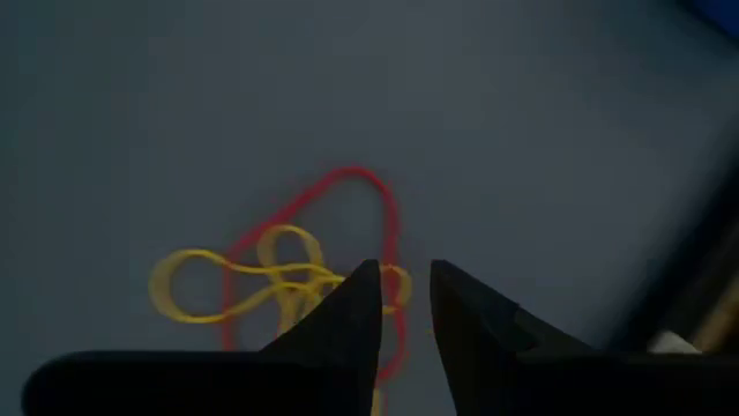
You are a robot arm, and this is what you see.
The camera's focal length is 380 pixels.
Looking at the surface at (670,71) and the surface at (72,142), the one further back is the surface at (670,71).
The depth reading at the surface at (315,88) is 171 millimeters.
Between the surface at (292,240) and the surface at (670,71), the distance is 206 millimeters.
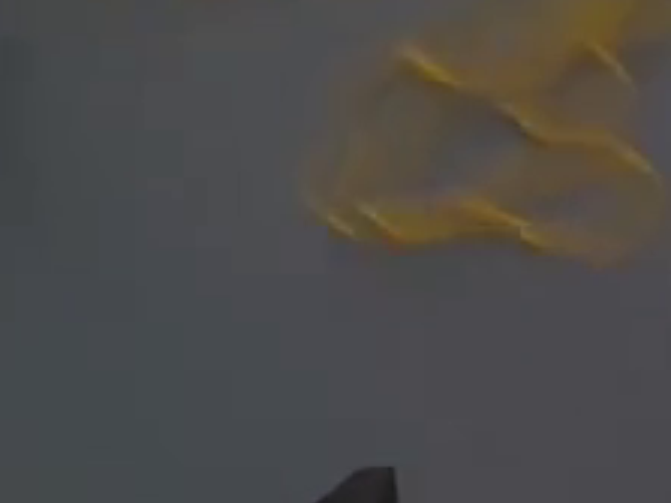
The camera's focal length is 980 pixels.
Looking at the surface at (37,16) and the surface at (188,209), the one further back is the surface at (37,16).
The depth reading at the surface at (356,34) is 349 millimeters.
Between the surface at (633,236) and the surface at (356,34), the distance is 148 millimeters.
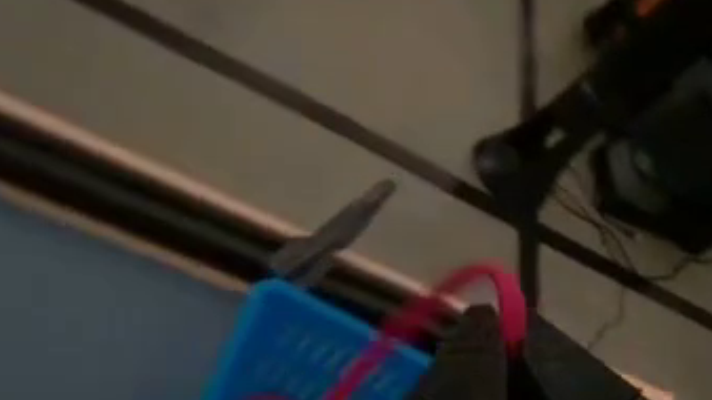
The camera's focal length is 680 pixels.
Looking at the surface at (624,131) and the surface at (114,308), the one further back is the surface at (624,131).
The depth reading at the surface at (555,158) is 1793 millimeters.
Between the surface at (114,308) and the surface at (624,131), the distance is 1979 millimeters.
